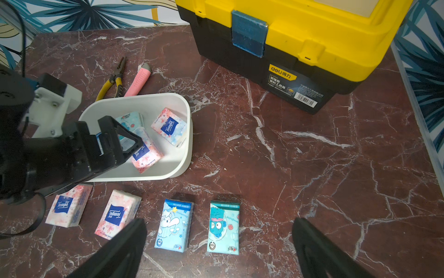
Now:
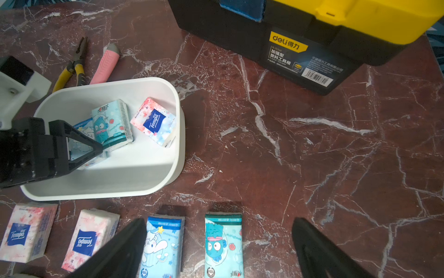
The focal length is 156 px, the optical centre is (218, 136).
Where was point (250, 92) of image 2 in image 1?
[253, 107]
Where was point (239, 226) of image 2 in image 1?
[237, 212]
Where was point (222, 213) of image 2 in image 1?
[224, 201]
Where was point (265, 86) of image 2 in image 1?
[265, 104]
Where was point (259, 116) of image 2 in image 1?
[259, 128]
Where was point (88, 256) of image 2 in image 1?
[116, 226]
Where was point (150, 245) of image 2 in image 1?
[166, 221]
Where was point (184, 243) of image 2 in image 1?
[192, 224]
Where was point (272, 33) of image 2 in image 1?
[270, 65]
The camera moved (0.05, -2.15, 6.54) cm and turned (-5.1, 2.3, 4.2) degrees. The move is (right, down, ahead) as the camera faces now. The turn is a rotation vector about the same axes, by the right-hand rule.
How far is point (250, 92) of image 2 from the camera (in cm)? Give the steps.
Match in image 1: (253, 107)
Lens distortion: small
Without the rotation = (253, 107) rotated by (5.1, -2.3, -4.2) degrees = (244, 90)
Parallax in x = 244 − 250 = -6 px, too small to triangulate
Depth by eye ≈ 29.3 cm
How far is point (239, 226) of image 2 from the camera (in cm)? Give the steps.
Match in image 1: (237, 212)
Lens distortion: small, but non-square pixels can throw off triangulation
Depth by eye ≈ 21.6 cm
